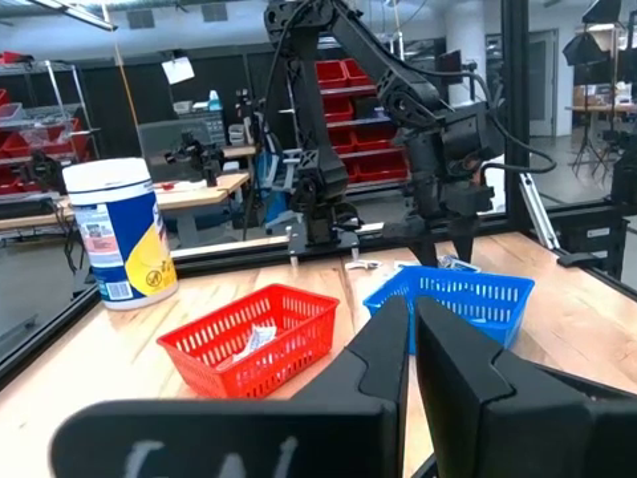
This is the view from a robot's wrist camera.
[INFO] required end effector move to reach the red basket seen at 201,345 (cm; use signs: + is right and down and forward): (-19.2, 19.8, 28.6)
